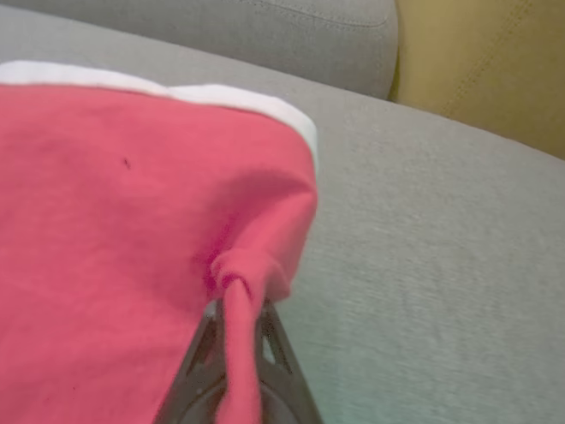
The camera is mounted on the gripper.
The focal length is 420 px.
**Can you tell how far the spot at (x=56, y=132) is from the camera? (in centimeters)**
11.4 cm

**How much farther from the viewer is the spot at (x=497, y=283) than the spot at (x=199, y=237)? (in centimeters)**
10.4 cm

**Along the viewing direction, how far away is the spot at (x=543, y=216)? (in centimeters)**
27.4 cm

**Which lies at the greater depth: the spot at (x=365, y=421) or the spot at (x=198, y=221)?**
the spot at (x=365, y=421)

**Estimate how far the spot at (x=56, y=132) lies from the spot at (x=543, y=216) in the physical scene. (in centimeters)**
27.2 cm

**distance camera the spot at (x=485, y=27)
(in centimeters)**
42.9 cm

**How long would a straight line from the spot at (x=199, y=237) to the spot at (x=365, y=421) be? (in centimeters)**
9.1 cm

